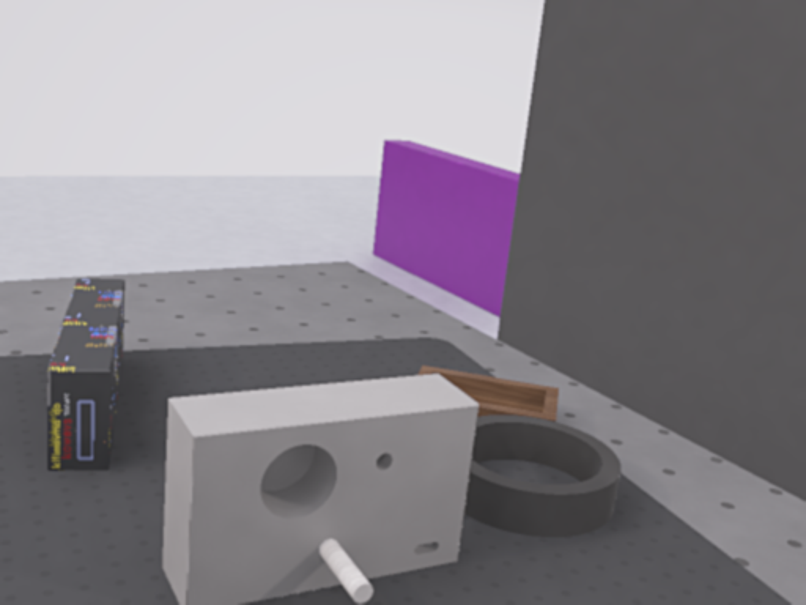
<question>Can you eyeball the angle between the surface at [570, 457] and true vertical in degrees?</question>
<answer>0</answer>
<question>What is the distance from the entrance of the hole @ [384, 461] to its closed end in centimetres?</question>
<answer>0.7</answer>
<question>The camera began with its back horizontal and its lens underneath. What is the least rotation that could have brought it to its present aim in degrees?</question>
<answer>73</answer>
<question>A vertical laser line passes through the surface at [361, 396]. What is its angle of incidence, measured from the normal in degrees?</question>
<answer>0</answer>
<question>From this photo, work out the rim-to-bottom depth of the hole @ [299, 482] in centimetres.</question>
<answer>2.5</answer>
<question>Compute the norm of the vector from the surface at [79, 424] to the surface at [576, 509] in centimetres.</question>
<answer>25.4</answer>
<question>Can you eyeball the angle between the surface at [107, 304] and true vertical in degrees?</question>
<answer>90</answer>
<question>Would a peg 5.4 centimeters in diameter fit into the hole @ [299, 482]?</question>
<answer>no</answer>
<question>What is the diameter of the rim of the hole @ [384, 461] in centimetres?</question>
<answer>0.8</answer>
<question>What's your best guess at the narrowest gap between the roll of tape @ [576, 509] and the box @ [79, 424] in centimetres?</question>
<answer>17.4</answer>
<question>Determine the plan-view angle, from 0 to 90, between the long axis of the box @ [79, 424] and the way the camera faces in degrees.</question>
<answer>15</answer>
